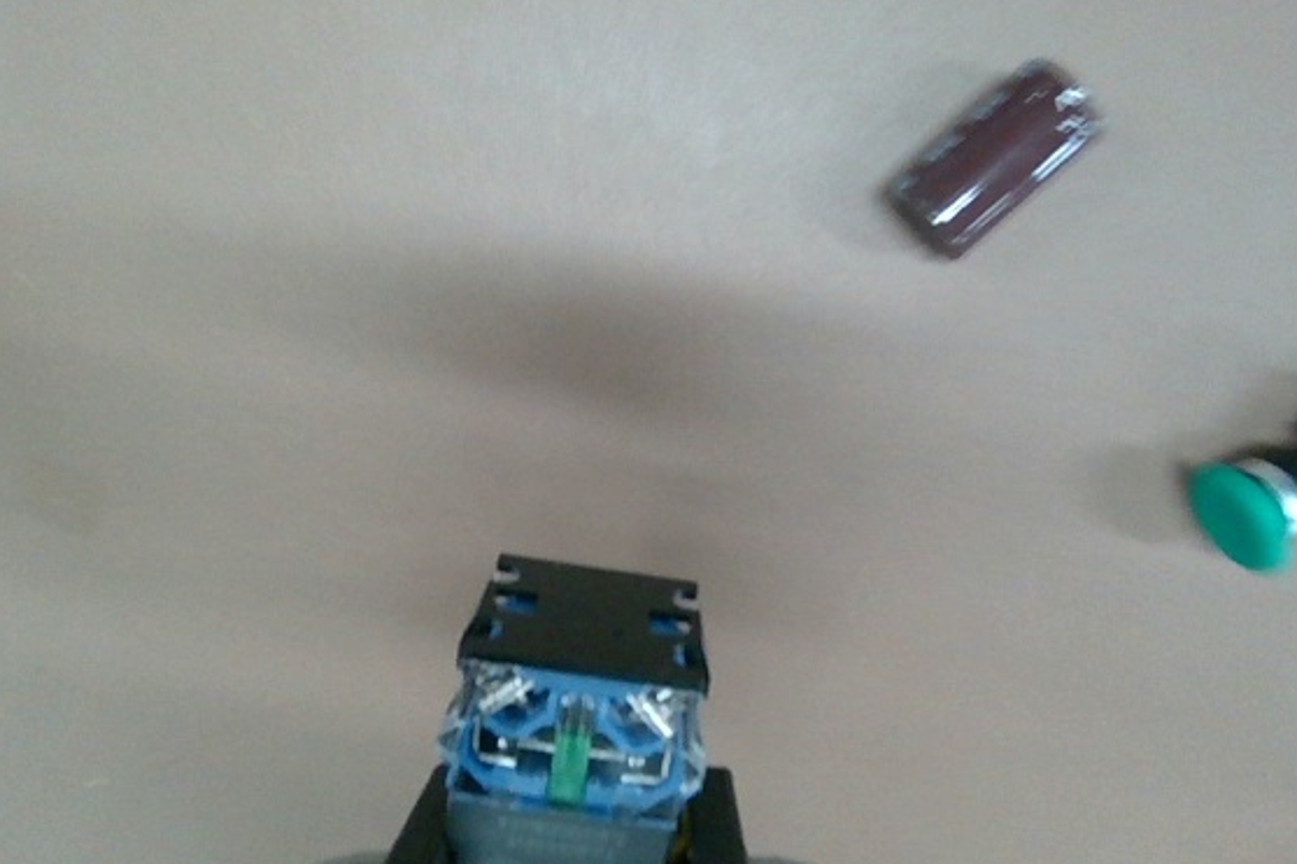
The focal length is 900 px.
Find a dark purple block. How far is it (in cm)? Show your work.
Location: (1030, 124)
Endpoints: (960, 116), (1030, 194)
Size in the image = sqrt((1030 - 960)^2 + (194 - 116)^2) = 105 px
Actual size: about 3.0 cm
Depth = focal length * actual size / size in the image = 900 * 3.0 / 105 = 25.7 cm
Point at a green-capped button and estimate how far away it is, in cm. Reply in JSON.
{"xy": [1242, 515], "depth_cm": 28.2}
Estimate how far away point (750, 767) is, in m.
0.337
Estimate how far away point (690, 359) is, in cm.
29.1
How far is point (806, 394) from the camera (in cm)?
29.4
